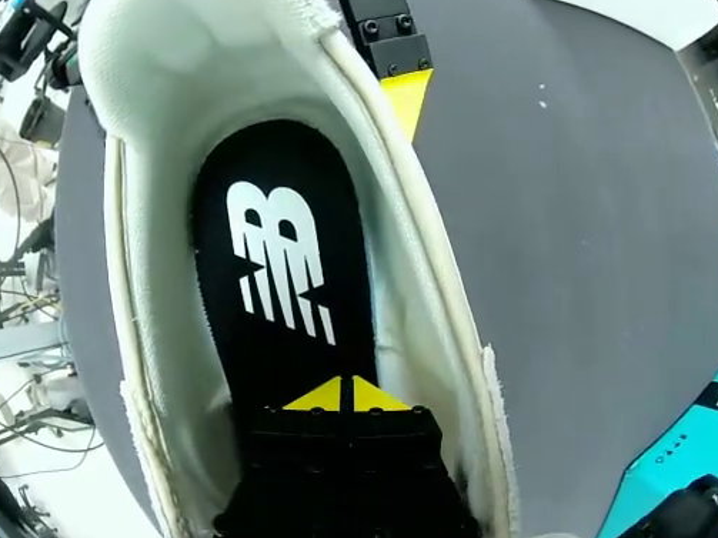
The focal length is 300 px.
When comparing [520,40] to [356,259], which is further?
[520,40]

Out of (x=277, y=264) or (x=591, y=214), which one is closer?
(x=277, y=264)

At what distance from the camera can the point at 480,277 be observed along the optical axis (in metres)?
0.14

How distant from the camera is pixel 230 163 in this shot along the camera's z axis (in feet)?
0.34

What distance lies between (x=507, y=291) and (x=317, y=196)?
0.10 metres

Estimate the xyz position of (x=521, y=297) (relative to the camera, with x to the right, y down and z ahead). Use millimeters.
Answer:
(82, 14, 136)

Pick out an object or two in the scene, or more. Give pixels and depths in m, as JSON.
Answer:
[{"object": "black insole", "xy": [283, 261], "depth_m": 0.108}]

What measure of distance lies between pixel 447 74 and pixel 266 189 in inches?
4.62

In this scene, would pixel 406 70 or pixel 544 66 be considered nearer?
pixel 406 70

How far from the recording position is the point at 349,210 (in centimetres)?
10.9

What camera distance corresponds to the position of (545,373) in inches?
5.34

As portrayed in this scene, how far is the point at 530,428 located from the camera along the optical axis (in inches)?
5.34

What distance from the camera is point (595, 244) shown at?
0.444 feet

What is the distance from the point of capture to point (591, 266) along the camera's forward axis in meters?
0.14

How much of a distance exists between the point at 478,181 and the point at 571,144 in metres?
0.07

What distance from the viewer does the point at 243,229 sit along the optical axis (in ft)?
0.35

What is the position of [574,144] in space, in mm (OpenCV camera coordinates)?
(129, -74, 136)

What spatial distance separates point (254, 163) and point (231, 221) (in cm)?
2.4
